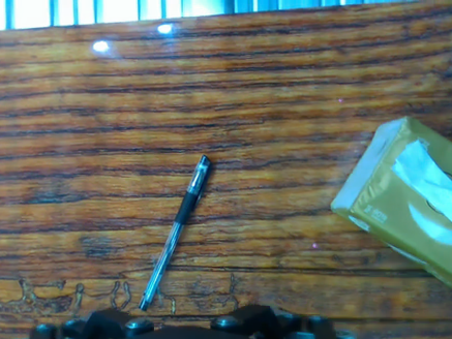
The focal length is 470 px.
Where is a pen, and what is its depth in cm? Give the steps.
Position in the image: (202, 172)
Opposite edges: (145, 309), (208, 159)
Apparent size = sqrt((208 - 145)^2 + (309 - 159)^2) = 163 px
Real size: about 14.6 cm
Depth = focal length * real size / apparent size = 470 * 14.6 / 163 = 42.1 cm
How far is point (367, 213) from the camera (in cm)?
37.3
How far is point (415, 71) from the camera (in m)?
0.425
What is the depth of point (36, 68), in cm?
42.0
